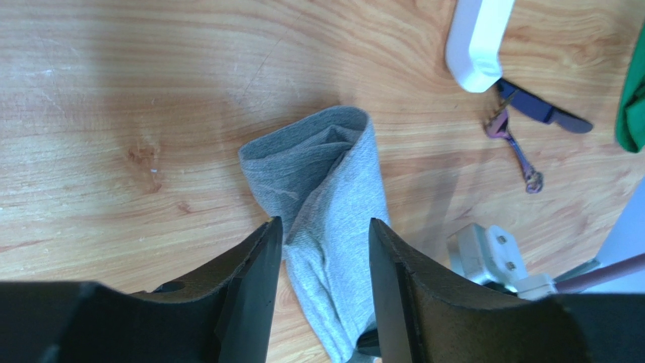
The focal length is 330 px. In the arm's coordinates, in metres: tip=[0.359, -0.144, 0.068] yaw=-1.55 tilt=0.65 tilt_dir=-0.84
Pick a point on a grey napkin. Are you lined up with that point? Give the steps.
Grey napkin: at (310, 163)
Where the gripper would land if lowered straight down: (295, 196)
Offset right in the picture ~ 0.010 m
Offset up in the picture ~ 0.017 m
Picture right, in the arm's axes = (cos(yaw), sin(yaw)) = (cos(-1.55), sin(-1.55)) = (0.021, -1.000)
Picture up, in the arm's axes = (-sin(yaw), cos(yaw)) = (1.000, 0.021)
Move = offset right * picture right + offset up * picture up = 0.010 * (0.021, -1.000) + 0.017 * (1.000, 0.021) = (0.017, -0.010) m
Target = tip + move = (0.359, -0.144) + (0.017, -0.010) = (0.376, -0.154) m
Length of the move = sqrt(0.017**2 + (-0.010)**2) = 0.01972 m
Lined up (within 0.02 m)? 0.01972 < 0.02, so yes
